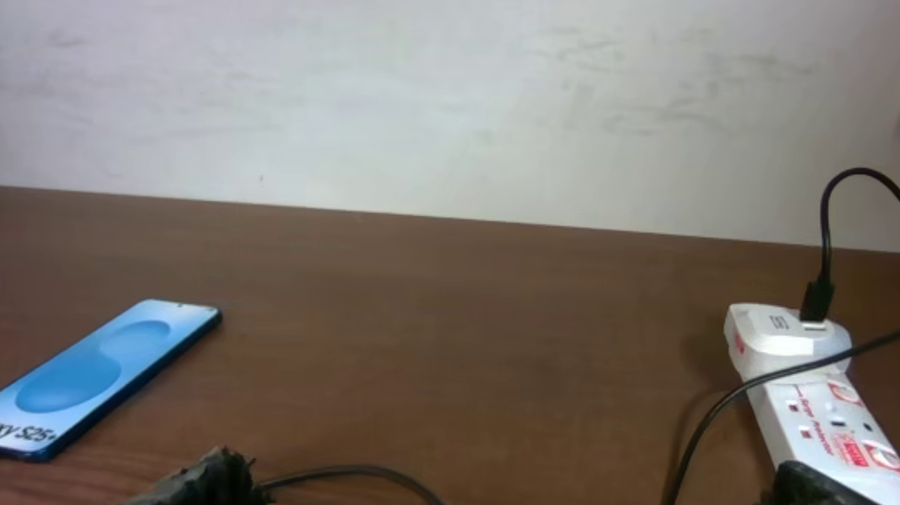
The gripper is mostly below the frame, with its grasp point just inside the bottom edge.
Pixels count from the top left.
The lateral move that lines the hand up with the slim blue-screened smartphone is 11.4 in left.
The forward offset of the slim blue-screened smartphone from the gripper's fingertips along the tool axis is 7.5 in.
Straight-line range from the fingertips to the white adapter: 11.4 in.
